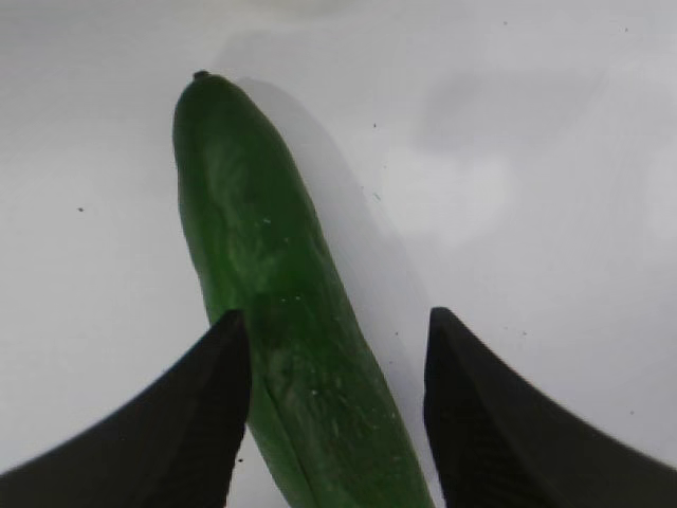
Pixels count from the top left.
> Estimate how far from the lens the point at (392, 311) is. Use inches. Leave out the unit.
8.1
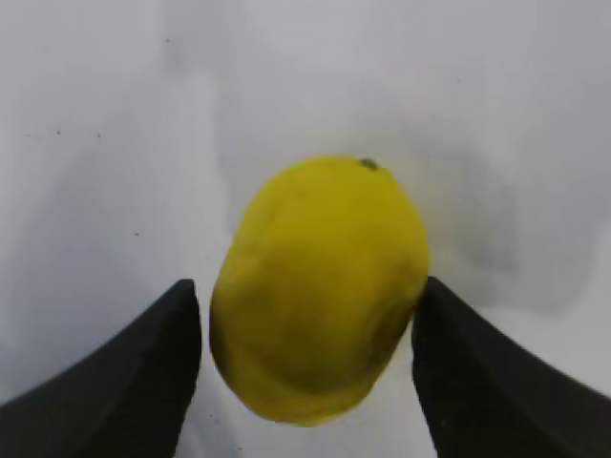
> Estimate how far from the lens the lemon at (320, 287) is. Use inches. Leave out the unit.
3.9
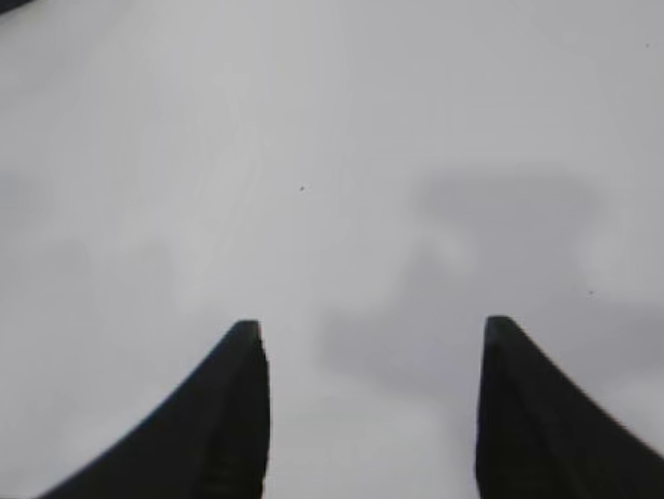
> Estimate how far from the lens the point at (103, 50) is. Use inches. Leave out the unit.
19.4
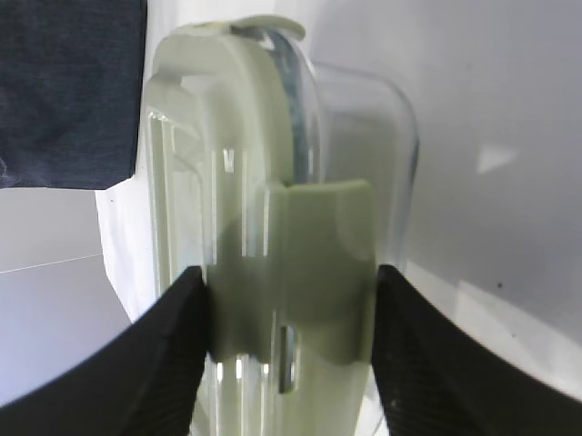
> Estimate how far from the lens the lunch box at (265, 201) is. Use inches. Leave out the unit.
3.7
